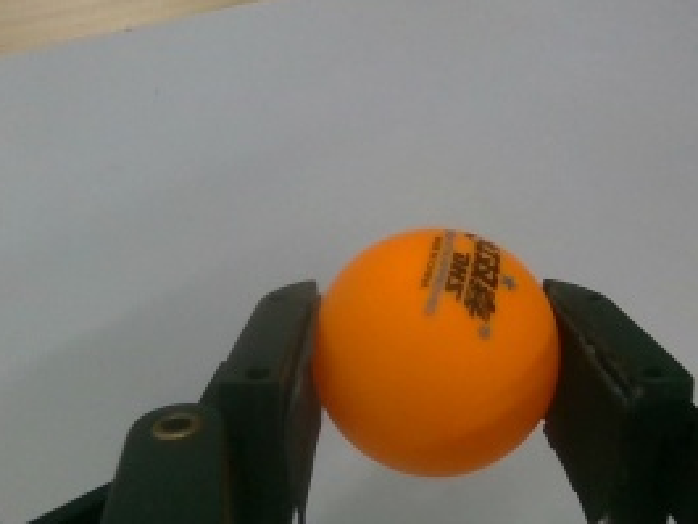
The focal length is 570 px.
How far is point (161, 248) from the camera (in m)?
0.21
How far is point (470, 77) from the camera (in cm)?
29.4
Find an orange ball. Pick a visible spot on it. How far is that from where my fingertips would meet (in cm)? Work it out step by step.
Where the fingertips would meet: at (423, 330), depth ≈ 11.4 cm
Orange ball: at (438, 338), depth ≈ 7.0 cm
Forward = object depth - fingertip depth = 7.0 - 11.4 = -4.4 cm
Right of the fingertips ≈ -0.2 cm
Down from the fingertips ≈ -0.2 cm
Distance = sqrt(forward^2 + right^2 + down^2) = sqrt((-4.4)^2 + (-0.2)^2 + (-0.2)^2) = 4.4 cm
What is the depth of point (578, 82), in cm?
31.0
